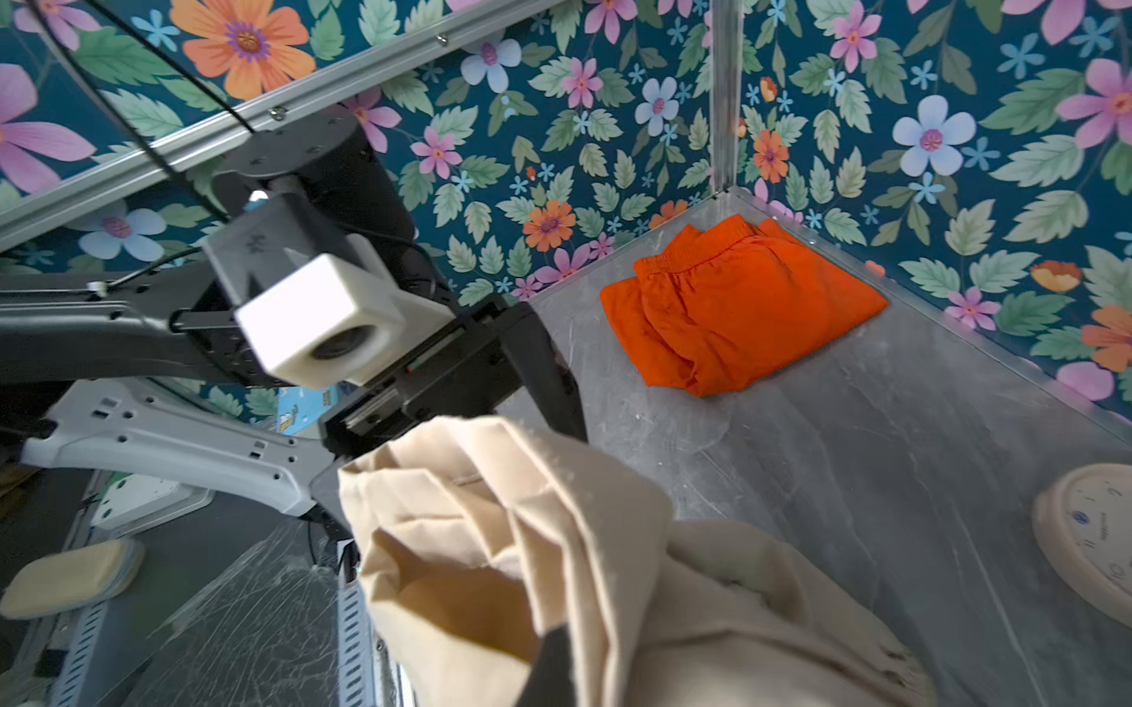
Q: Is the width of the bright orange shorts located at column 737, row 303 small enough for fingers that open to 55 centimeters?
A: Yes
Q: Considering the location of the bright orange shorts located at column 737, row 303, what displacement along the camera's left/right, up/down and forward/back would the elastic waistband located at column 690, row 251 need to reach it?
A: Right 5.4 centimeters, down 8.7 centimeters, back 6.8 centimeters
